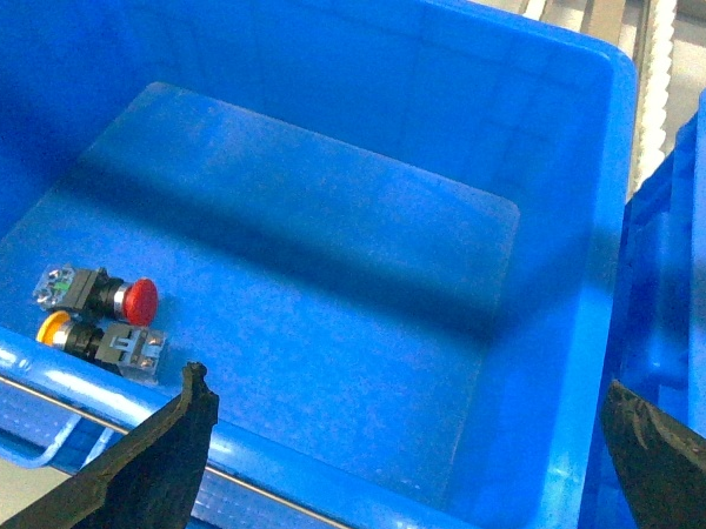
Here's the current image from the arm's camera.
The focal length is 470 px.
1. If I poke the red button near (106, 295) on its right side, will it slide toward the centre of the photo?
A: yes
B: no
B: no
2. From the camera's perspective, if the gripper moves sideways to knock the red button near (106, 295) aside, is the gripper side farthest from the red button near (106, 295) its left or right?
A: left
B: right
B: right
